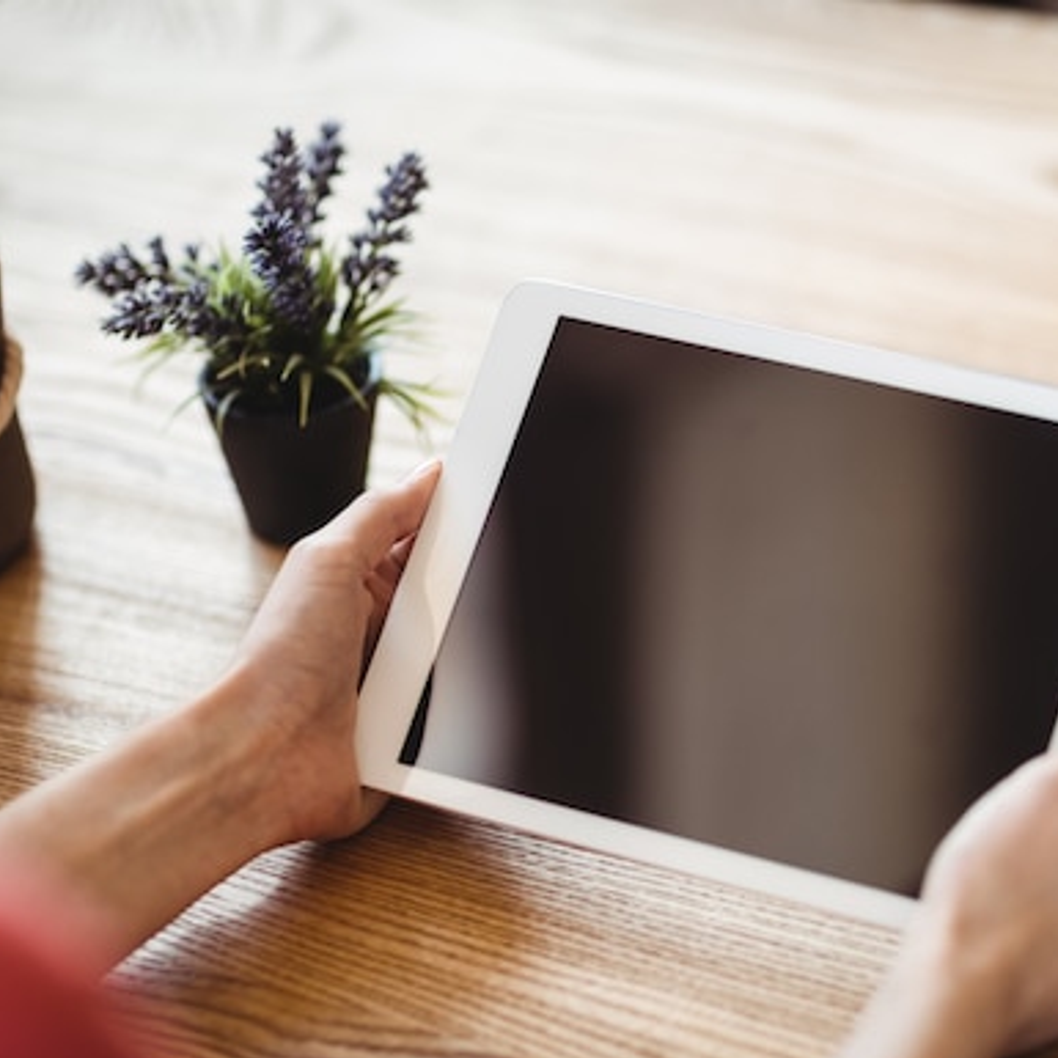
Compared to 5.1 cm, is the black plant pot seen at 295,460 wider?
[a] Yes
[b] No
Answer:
[a]
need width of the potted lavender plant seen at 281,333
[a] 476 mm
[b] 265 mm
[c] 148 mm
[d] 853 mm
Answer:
[c]
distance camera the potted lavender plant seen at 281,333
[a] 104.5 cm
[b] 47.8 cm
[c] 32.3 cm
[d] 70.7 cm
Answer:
[a]
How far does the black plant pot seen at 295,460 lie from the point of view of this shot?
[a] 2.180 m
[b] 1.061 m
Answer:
[b]
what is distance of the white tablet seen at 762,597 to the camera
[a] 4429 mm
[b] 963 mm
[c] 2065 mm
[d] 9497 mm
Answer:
[b]
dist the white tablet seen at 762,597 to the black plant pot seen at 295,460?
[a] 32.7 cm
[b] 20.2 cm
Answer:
[b]
